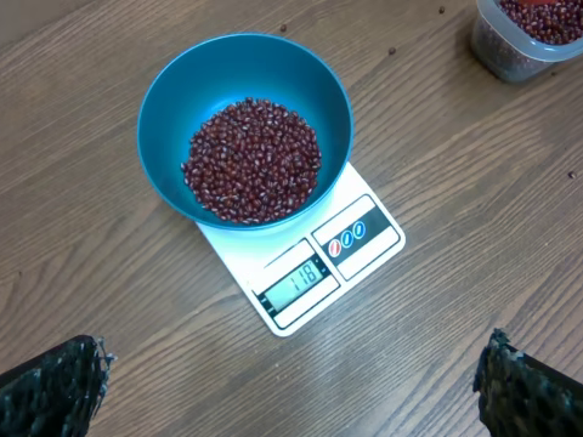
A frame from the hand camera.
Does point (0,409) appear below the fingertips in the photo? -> yes
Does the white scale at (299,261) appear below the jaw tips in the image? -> no
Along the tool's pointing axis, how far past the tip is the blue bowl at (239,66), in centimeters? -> 30.2cm
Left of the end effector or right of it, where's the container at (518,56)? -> right
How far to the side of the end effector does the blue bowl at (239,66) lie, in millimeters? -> left 48mm
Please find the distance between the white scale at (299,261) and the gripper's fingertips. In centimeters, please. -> 26.4cm
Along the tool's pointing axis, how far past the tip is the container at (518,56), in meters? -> 0.341m
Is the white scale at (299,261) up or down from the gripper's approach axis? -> down
